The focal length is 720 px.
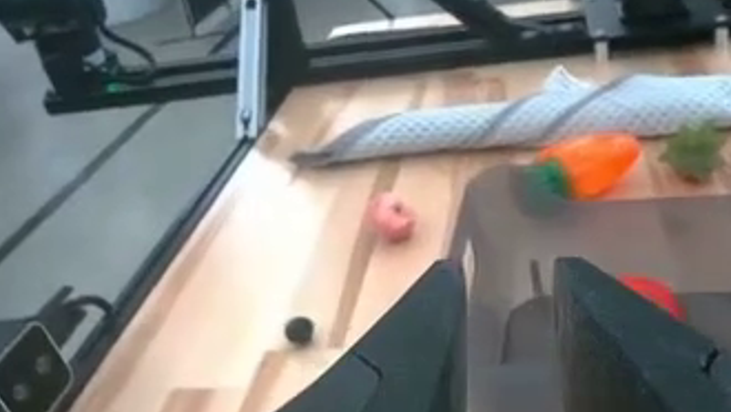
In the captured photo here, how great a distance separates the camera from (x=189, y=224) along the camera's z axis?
0.53 meters

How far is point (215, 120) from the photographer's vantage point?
2.308 feet

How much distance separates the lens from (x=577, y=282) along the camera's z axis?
0.300 ft

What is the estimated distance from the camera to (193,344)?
421mm

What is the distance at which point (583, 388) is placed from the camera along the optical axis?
97 millimetres

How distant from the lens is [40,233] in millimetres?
2473

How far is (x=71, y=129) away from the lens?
3.24m

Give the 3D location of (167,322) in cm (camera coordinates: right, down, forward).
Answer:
(-11.6, 6.8, 44.5)

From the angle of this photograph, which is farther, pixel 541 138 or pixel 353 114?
pixel 353 114

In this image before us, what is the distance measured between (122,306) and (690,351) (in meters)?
0.43

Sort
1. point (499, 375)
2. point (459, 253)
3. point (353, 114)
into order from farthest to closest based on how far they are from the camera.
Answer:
point (353, 114)
point (459, 253)
point (499, 375)

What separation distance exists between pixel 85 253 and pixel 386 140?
196.1cm

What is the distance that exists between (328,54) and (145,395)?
0.44 metres

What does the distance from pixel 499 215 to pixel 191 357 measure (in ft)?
0.61

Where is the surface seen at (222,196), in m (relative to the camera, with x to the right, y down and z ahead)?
(-0.107, -0.009, 0.564)

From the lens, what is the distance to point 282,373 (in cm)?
38.4

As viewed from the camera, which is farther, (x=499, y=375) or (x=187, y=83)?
(x=187, y=83)

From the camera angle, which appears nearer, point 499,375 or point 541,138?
point 499,375

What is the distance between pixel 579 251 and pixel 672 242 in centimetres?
4.8

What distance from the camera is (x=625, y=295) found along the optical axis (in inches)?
3.47

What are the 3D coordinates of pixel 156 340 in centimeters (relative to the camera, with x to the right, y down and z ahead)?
(-11.9, 7.6, 43.3)

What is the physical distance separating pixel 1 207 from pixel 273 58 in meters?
2.36

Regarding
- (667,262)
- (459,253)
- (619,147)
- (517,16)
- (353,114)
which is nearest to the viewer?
(459,253)
